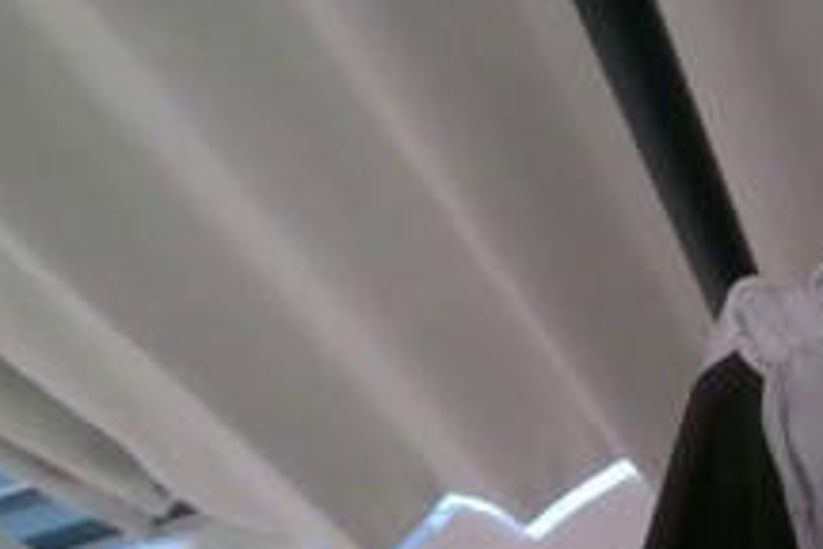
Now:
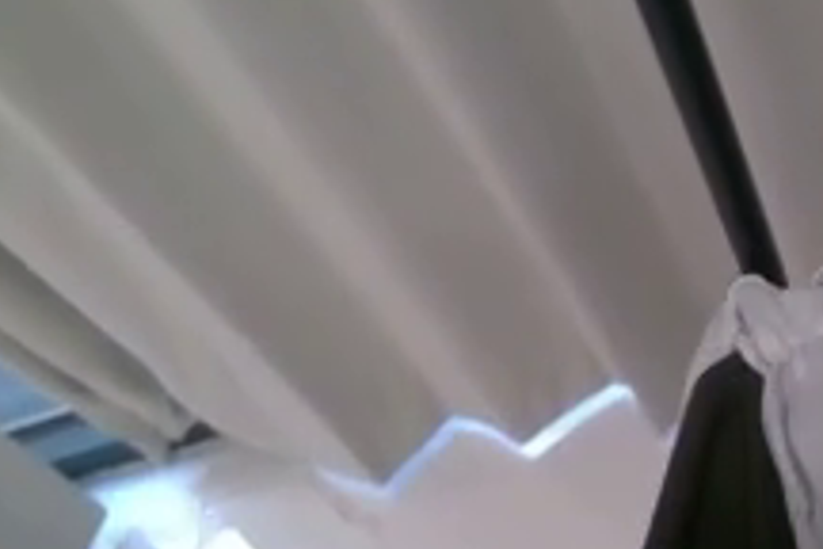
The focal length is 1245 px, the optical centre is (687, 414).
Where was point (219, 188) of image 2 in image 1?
[196, 275]
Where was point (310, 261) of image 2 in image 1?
[296, 344]
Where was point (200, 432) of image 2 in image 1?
[184, 510]
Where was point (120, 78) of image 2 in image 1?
[86, 166]
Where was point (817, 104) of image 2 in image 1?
out of view
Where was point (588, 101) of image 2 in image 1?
[594, 181]
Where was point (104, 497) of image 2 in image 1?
out of view
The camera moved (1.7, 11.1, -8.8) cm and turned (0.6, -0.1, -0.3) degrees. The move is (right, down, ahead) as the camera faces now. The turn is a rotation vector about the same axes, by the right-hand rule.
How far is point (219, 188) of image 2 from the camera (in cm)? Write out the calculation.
Same point in image 1: (196, 275)
Lens distortion: small
With the camera's turn undone = (196, 275) rotated by (-0.6, 0.1, 0.3) degrees = (200, 286)
Parallax in y = 286 − 188 = 98 px
Pixels from centre = 286 − 414 = -128 px
Depth = (focal length × move down − pixels from centre × move ahead) / parallax = (1245 × 11.1 − (-128) × (-8.8)) / 98 = (13819.5 − 1126.4) / 98 = 12693.1 / 98 = 129.5 cm
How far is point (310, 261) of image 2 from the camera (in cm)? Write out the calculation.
Same point in image 1: (296, 344)
Lens distortion: small
With the camera's turn undone = (296, 344) rotated by (-0.6, 0.1, 0.3) degrees = (299, 355)
Parallax in y = 355 − 261 = 94 px
Pixels from centre = 355 − 414 = -59 px
Depth = (focal length × move down − pixels from centre × move ahead) / parallax = (1245 × 11.1 − (-59) × (-8.8)) / 94 = (13819.5 − 519.2) / 94 = 13300.3 / 94 = 141.5 cm
